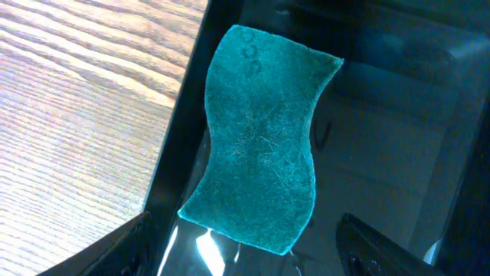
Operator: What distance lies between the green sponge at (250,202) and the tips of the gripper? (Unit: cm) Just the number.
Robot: 4.0
